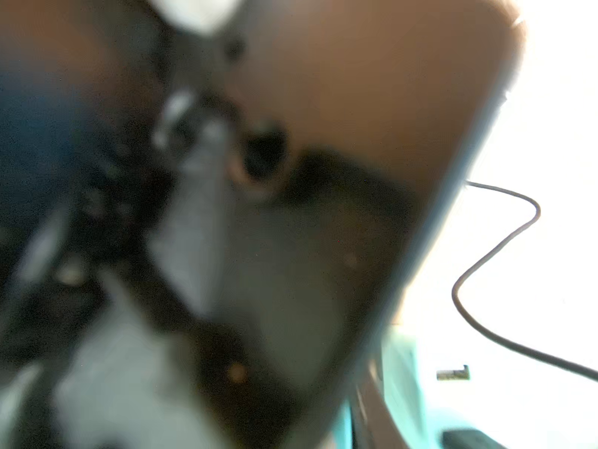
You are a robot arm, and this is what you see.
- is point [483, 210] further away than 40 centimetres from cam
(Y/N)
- N
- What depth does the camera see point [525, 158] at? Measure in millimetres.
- 190 millimetres or so.
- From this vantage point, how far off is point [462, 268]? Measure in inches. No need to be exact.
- Maybe 7 inches.
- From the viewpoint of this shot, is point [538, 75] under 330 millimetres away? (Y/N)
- Y
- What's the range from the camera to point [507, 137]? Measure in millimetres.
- 195 millimetres or so.
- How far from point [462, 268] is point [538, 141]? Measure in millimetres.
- Just about 126 millimetres.
